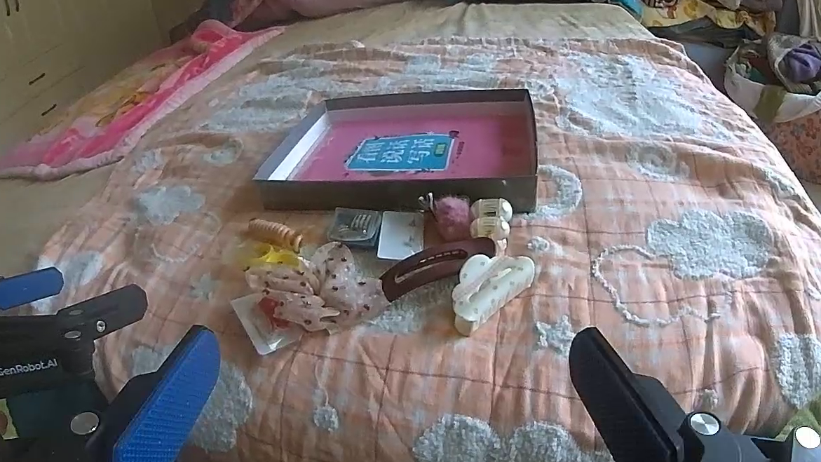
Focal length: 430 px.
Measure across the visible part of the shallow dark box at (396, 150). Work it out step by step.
True span ≈ 31.9 cm
Endpoints: (274, 150), (536, 150)
Span in the image = 536 - 274 = 262 px
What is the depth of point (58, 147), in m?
0.823
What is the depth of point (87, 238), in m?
0.488
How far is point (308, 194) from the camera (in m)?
0.445
